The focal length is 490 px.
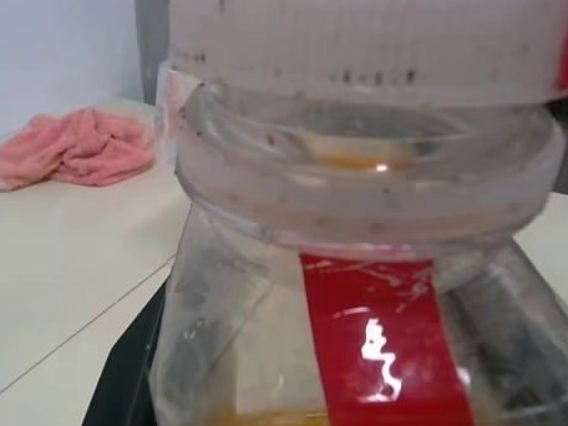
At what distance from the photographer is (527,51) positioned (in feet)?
0.227

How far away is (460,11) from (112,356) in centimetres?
6.4

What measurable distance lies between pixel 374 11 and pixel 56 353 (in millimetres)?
345

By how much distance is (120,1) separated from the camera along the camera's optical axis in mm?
808

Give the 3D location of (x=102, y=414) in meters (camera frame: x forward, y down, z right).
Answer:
(0.062, 0.026, -0.023)

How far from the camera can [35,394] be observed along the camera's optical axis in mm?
305

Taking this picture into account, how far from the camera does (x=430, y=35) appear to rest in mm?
61

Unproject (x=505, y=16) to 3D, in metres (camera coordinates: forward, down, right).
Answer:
(0.061, -0.025, 0.028)

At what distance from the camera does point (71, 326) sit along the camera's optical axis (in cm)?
35.7

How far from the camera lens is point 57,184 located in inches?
21.73

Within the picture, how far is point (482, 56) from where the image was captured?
0.223ft

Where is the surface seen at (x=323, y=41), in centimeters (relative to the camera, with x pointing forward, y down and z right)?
(6.2, -2.2, 0.5)

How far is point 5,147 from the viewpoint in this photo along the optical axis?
1.838 ft

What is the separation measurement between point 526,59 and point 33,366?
0.346 metres

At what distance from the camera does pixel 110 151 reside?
1.875 ft
